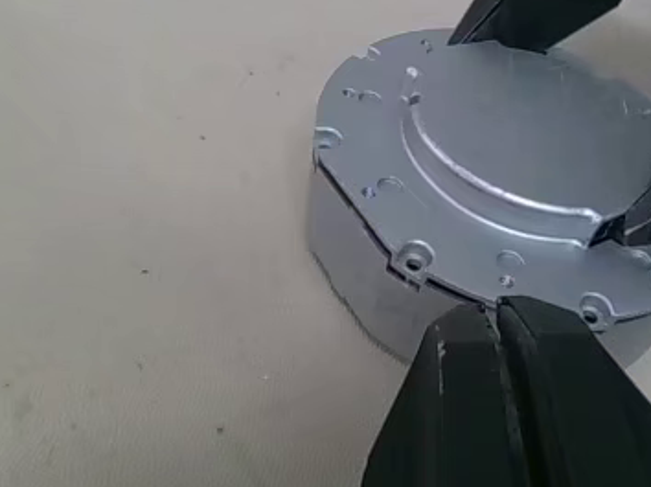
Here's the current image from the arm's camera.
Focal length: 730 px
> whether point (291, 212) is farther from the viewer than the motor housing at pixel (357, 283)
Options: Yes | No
Yes
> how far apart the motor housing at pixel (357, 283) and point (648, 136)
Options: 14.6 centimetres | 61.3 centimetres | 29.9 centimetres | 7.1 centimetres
7.1 centimetres
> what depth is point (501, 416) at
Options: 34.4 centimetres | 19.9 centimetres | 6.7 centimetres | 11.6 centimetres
6.7 centimetres
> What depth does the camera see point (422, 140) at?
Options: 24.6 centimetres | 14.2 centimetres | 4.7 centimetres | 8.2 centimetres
14.2 centimetres
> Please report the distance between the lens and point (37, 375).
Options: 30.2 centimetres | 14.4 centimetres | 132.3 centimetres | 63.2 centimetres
14.4 centimetres
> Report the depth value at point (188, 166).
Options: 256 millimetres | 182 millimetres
182 millimetres
